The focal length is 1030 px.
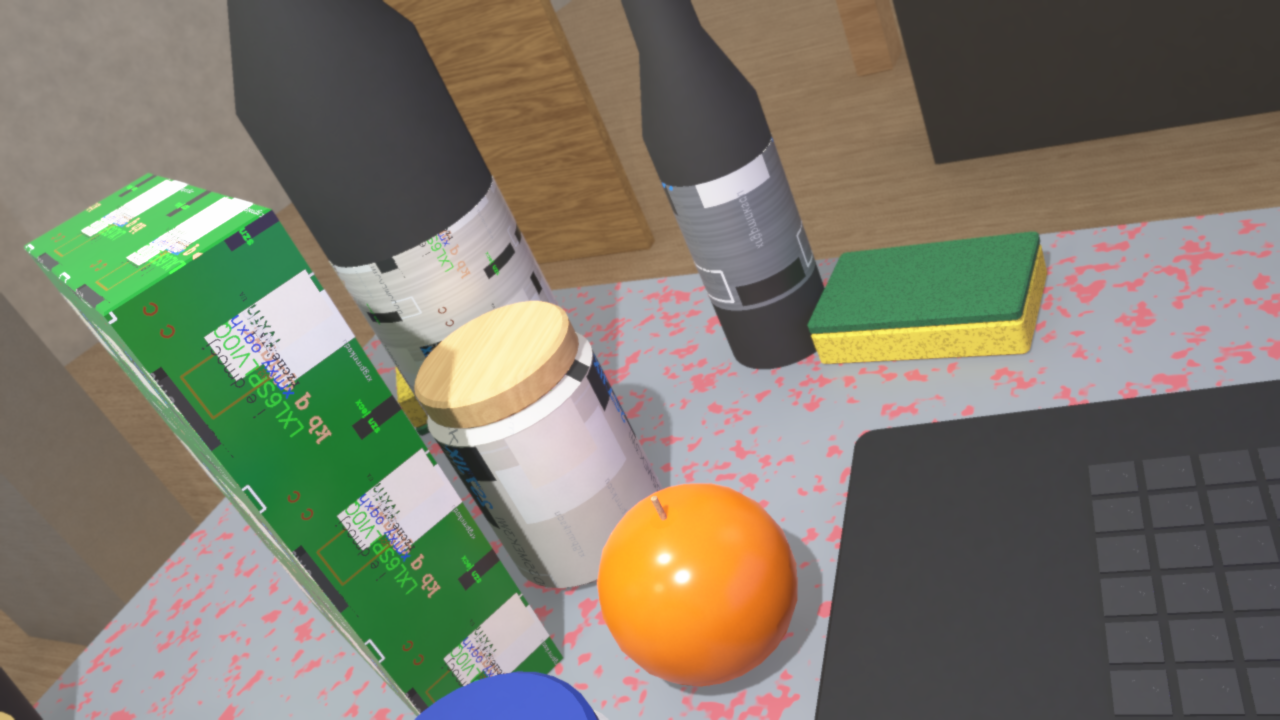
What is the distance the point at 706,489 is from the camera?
0.392 m

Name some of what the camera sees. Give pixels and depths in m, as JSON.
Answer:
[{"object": "sponge", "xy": [932, 301], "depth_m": 0.502}, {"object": "box", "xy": [295, 429], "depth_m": 0.348}]

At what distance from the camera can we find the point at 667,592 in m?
0.363

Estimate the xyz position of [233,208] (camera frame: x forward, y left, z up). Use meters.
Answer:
(0.344, 0.135, 0.050)

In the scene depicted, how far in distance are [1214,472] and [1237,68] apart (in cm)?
178.2

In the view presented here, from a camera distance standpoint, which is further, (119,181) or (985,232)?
(119,181)

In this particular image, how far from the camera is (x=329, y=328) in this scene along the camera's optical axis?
0.348 m

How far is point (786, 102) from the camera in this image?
9.162ft

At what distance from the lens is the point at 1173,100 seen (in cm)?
191.2

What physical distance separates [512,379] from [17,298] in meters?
3.419

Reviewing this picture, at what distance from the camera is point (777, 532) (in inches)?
15.16

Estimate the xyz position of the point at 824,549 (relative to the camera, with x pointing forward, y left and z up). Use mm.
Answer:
(436, -78, -80)

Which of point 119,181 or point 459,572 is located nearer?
point 459,572

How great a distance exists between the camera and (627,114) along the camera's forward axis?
321.9 centimetres

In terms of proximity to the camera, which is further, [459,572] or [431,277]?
[431,277]

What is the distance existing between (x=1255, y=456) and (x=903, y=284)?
189 millimetres

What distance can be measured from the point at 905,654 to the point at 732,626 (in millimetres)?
62

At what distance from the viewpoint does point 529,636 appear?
0.428 metres
